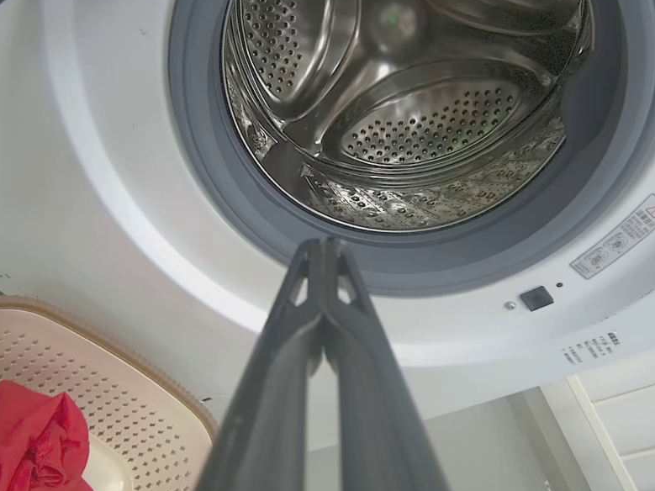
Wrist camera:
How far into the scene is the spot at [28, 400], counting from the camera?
36.2 cm.
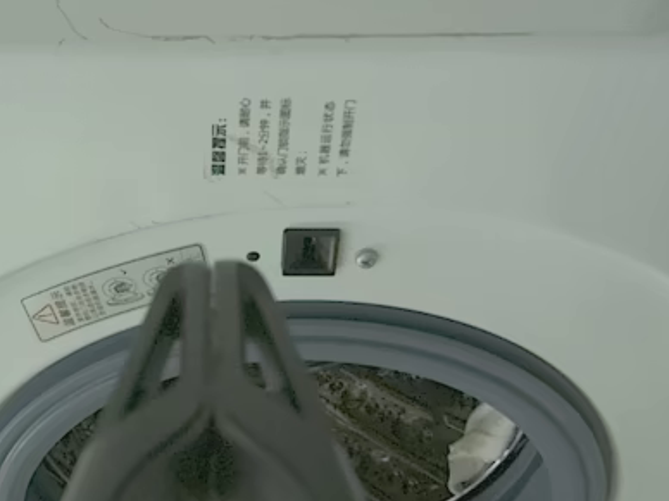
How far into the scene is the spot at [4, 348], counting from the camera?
34.8 cm.
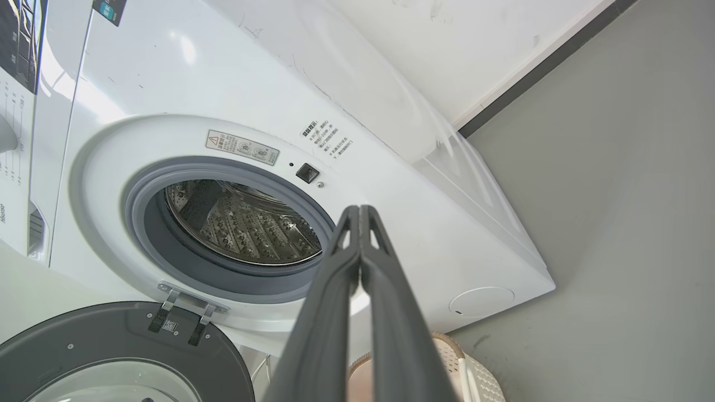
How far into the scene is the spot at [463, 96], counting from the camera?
84.7 cm.
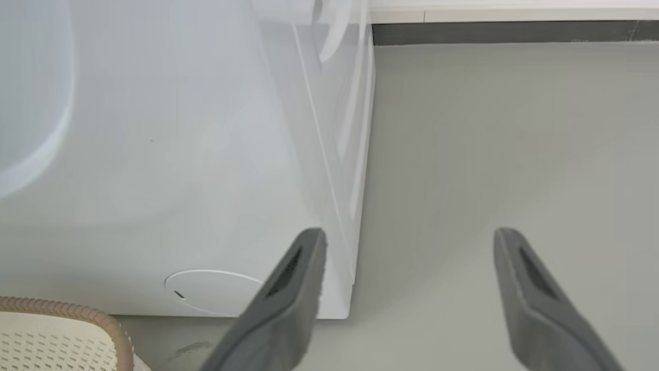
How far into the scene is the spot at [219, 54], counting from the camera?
21.9 cm.
